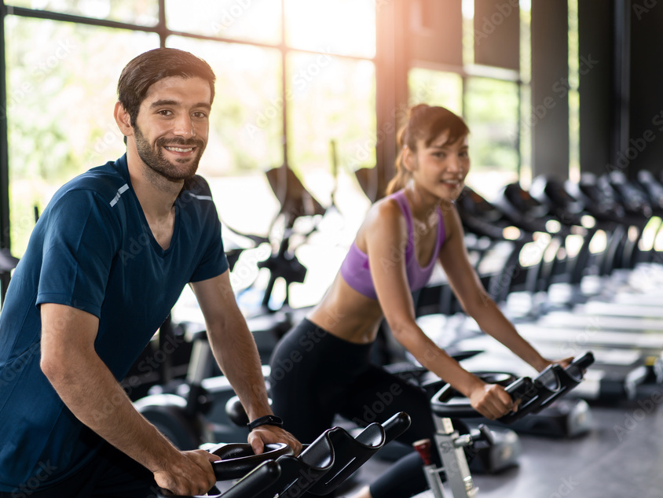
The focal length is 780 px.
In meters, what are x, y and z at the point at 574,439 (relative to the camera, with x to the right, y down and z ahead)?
(1.23, 0.96, 3.92)

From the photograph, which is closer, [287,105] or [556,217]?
[287,105]

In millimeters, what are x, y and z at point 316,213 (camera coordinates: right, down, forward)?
(-82, -200, 4396)

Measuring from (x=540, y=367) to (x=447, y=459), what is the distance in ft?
1.36

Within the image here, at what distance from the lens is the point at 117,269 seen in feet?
4.44

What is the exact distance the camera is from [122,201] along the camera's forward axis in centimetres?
137

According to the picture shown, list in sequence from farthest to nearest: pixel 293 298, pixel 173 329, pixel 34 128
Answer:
pixel 293 298 > pixel 34 128 > pixel 173 329

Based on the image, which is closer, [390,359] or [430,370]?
[430,370]

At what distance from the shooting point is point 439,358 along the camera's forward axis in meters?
1.99

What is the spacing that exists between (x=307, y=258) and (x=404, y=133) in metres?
3.65

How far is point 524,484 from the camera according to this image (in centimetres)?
330

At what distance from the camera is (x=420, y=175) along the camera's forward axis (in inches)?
88.8

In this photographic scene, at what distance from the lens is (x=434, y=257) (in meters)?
2.34

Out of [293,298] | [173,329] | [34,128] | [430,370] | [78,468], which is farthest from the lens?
[293,298]

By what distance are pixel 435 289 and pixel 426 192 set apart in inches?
191

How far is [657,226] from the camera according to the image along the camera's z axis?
8658mm

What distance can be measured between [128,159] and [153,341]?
315cm

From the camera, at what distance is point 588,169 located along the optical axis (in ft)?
31.4

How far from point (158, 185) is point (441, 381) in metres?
1.18

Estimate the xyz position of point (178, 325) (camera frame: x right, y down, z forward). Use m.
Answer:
(-0.74, 0.37, 3.78)

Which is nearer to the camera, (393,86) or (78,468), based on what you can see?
(78,468)

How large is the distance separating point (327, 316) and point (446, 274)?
45cm

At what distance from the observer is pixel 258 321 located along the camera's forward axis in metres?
4.03
